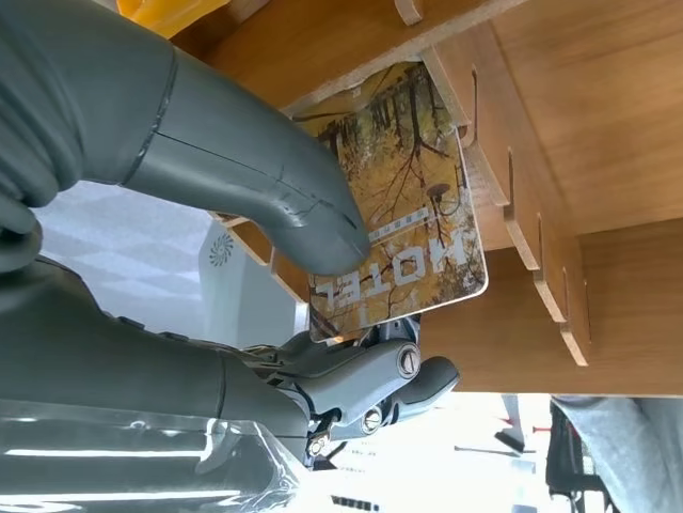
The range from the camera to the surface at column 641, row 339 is 0.158m.
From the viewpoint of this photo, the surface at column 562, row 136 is 0.151m away.
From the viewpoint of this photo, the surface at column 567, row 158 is 0.157m away.
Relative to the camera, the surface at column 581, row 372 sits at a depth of 0.165m.
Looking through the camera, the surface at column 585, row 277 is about 0.175m away.
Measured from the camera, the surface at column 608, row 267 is 0.172m away.
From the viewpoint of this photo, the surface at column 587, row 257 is 0.177m away.
